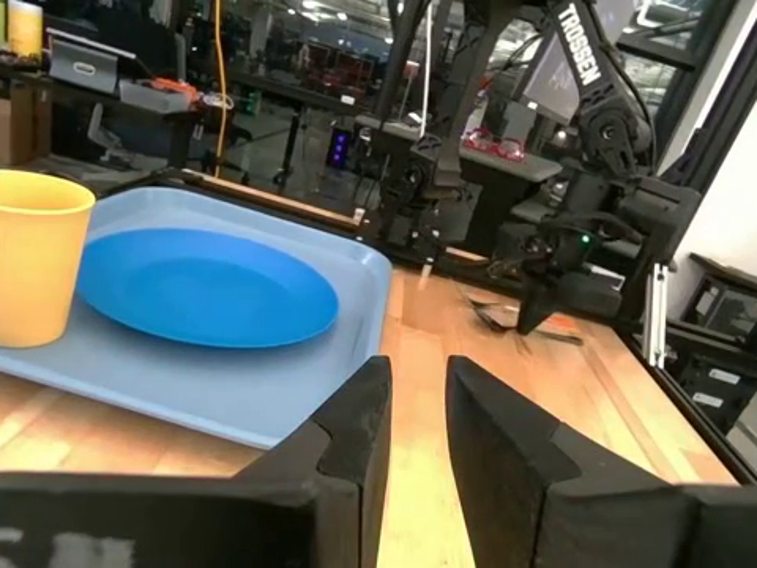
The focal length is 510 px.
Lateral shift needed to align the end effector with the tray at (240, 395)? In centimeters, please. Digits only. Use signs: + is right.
-10.9
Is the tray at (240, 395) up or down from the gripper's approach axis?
down
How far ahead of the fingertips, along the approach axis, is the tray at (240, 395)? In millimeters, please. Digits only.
241
